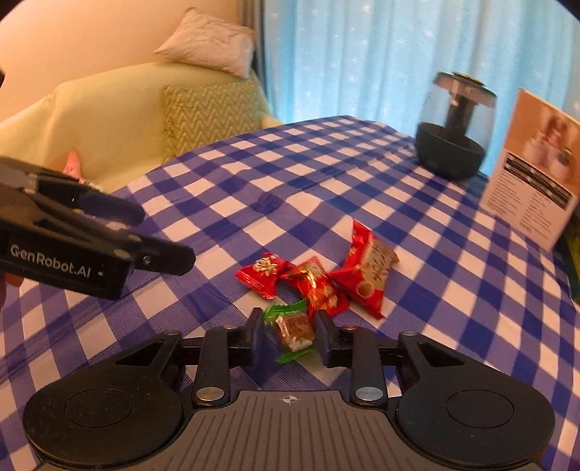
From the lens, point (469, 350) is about 153 millimeters away.
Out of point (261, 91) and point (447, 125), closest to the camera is point (447, 125).
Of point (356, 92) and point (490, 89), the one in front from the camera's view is point (490, 89).
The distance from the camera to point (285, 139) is 404 millimeters.
